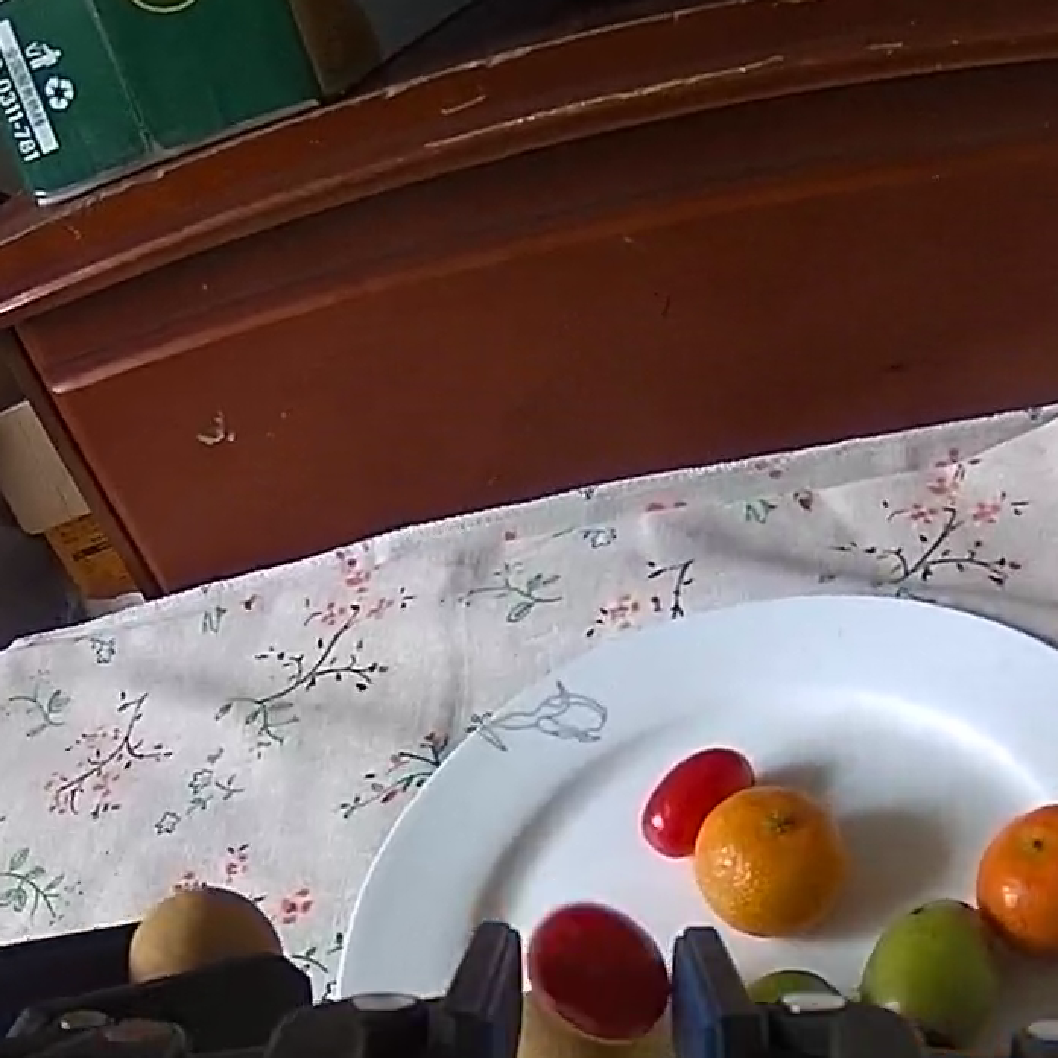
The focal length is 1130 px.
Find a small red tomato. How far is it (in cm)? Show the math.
Location: (701, 779)
Opposite edges: (649, 845), (735, 751)
Size in the image = √((735 − 649)² + (845 − 751)²) = 127 px
Physical size ≈ 3.0 cm
Distance from the camera = focal length × physical size ÷ size in the image = 1130 × 3.0 ÷ 127 = 26.7 cm
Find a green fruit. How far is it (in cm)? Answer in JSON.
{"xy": [929, 970], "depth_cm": 20.6}
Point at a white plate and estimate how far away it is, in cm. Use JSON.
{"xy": [929, 724], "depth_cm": 27.6}
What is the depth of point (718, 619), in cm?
31.3
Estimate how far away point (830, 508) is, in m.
0.36
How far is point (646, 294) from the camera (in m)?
0.33
